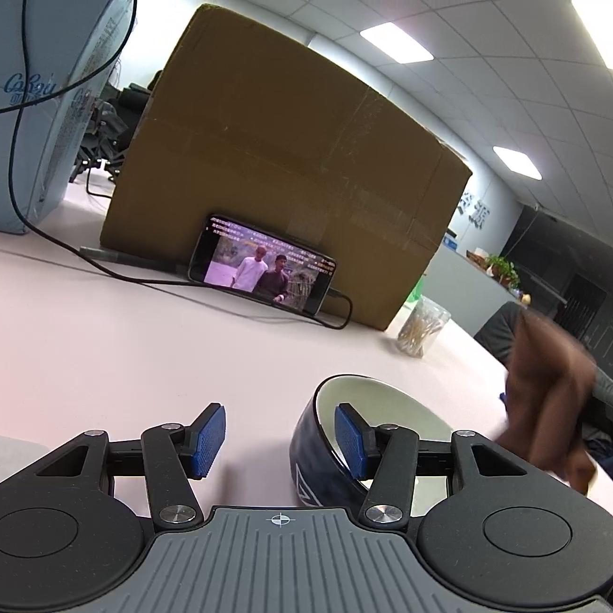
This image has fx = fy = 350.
### How much jaw opening does the phone located at (235, 256) require, in centimetres? Return JSON.
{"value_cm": 7.4}

### What's the distance to the cardboard box located at (256, 130) from the camera position, in centimetres? Return JSON.
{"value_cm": 31.8}

### Depth of the phone located at (235, 256) from the viewer, in centimetres? Return JSON.
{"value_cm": 36.8}

### Judging from the image, how far is the cardboard box located at (256, 130) from the phone located at (235, 256), in centimetres? Return JSON.
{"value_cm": 13.5}

